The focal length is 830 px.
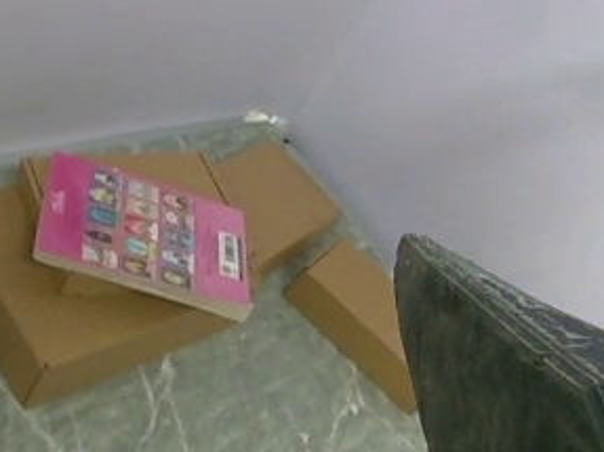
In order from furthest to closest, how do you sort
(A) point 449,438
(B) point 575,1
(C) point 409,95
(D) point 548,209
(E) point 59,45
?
(C) point 409,95, (D) point 548,209, (B) point 575,1, (E) point 59,45, (A) point 449,438

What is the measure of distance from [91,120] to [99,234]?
249 mm

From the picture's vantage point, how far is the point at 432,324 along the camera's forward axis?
0.413ft

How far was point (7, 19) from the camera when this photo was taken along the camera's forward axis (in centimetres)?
69.6

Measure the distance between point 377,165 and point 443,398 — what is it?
974mm

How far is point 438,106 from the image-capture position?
40.03 inches

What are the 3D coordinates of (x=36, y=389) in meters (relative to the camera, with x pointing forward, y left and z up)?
(0.659, 0.214, -0.133)

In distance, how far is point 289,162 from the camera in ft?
3.380

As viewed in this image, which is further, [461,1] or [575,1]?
[461,1]

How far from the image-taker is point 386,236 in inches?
43.51

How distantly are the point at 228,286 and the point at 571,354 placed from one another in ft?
2.149

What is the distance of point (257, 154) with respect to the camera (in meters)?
1.010

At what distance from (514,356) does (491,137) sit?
0.908 m

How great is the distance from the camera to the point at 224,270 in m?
0.752

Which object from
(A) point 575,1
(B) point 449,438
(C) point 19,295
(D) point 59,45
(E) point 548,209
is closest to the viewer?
(B) point 449,438

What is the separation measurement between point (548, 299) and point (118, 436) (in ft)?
1.684

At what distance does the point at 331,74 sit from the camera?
110.9 centimetres

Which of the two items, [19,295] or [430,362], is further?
[19,295]

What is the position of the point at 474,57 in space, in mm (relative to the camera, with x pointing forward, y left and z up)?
(974, -197, 195)

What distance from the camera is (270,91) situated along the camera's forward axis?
3.597ft

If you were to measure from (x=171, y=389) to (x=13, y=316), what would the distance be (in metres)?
0.176

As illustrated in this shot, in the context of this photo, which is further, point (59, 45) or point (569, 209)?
point (569, 209)

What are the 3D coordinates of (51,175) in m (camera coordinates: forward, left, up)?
(0.714, 0.223, 0.044)
